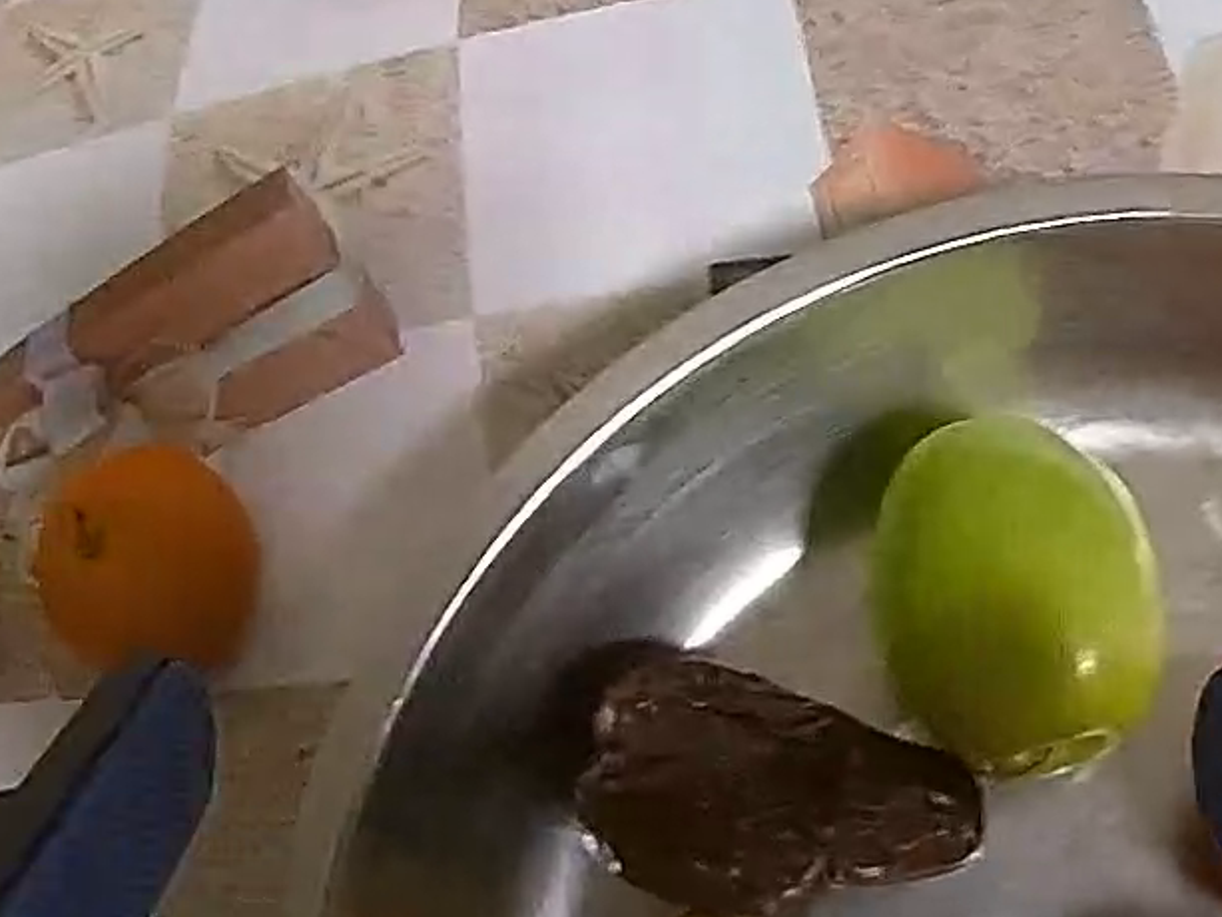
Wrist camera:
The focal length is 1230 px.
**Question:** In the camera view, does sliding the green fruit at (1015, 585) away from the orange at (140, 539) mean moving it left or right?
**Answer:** right

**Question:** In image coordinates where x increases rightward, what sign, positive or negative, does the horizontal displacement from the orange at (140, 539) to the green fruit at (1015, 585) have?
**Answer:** positive

